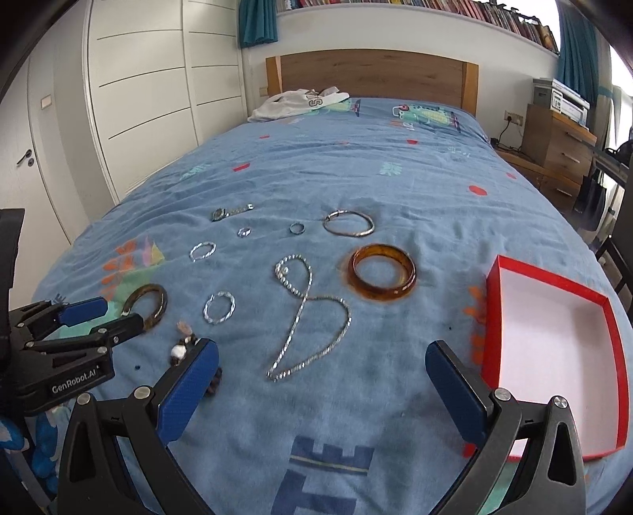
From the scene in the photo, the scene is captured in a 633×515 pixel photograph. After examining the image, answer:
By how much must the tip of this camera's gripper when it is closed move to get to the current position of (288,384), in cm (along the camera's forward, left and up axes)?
(4.9, 2.8, -5.5)

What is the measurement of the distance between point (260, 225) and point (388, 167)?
1.076 ft

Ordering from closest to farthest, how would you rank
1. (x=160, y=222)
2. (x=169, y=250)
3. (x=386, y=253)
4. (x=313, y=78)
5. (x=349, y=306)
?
1. (x=349, y=306)
2. (x=386, y=253)
3. (x=169, y=250)
4. (x=160, y=222)
5. (x=313, y=78)

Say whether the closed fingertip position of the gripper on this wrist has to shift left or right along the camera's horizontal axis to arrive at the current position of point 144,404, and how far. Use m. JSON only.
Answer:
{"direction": "left", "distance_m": 0.058}

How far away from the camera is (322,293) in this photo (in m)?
0.24

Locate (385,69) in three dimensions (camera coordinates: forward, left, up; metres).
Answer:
(1.215, -0.435, 1.380)

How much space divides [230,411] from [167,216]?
0.38m

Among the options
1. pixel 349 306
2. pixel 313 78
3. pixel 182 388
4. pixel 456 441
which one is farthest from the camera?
pixel 313 78

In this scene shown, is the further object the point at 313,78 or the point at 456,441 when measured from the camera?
the point at 313,78

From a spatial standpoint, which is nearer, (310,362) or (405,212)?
(310,362)

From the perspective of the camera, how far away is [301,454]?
0.456 ft

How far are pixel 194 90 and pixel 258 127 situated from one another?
684mm

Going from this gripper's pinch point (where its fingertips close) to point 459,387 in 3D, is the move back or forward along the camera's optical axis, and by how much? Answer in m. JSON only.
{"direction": "back", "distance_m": 0.058}

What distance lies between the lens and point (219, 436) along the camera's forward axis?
14.6cm

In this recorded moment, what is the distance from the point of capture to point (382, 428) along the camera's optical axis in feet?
0.49

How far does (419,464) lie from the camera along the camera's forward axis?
12.3 cm

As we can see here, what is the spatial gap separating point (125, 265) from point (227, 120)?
68.34 inches

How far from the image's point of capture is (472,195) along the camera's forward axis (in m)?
0.41

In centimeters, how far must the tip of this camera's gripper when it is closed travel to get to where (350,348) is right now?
7.8

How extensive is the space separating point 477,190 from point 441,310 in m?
0.37

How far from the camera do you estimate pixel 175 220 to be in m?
0.38

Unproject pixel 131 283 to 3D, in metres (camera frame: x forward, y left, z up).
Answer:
(0.278, 0.282, -0.019)

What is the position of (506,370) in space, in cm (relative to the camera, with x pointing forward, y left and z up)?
(16.3, -17.0, -9.3)

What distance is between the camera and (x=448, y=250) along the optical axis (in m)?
0.28

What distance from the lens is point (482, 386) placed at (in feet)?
0.21

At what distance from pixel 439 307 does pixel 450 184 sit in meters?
0.35
